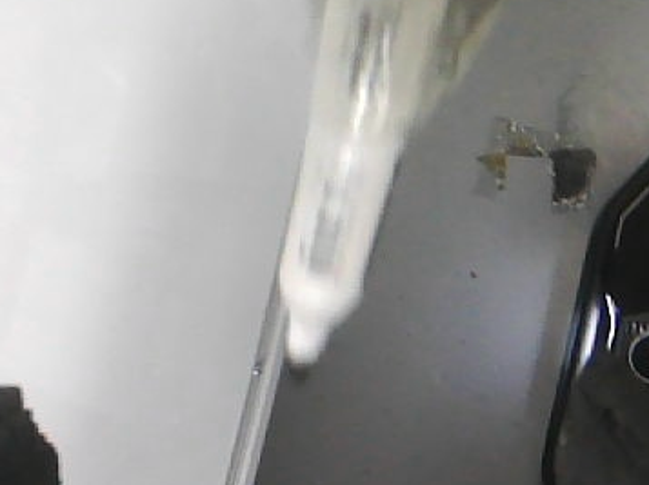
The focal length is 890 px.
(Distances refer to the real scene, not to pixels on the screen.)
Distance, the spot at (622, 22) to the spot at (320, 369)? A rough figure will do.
55 centimetres
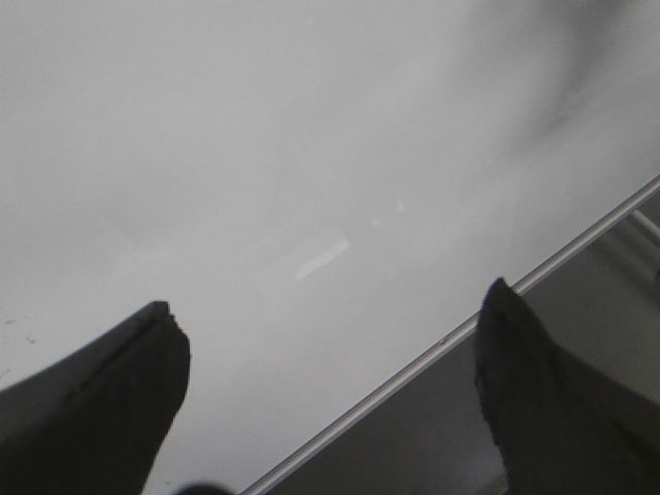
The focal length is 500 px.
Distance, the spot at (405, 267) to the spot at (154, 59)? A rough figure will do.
24 centimetres
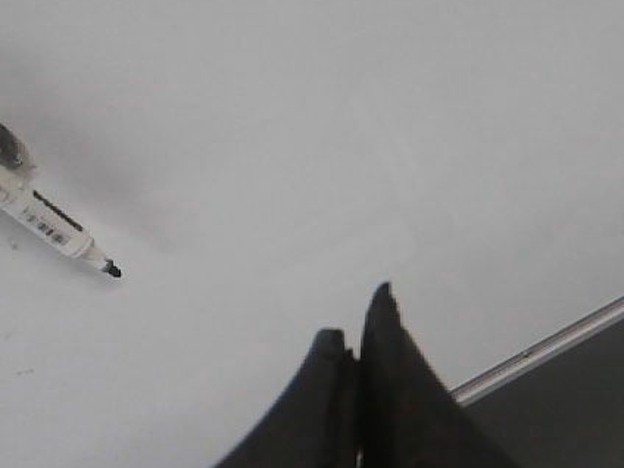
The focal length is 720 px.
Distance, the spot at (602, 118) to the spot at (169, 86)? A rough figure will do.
25 centimetres
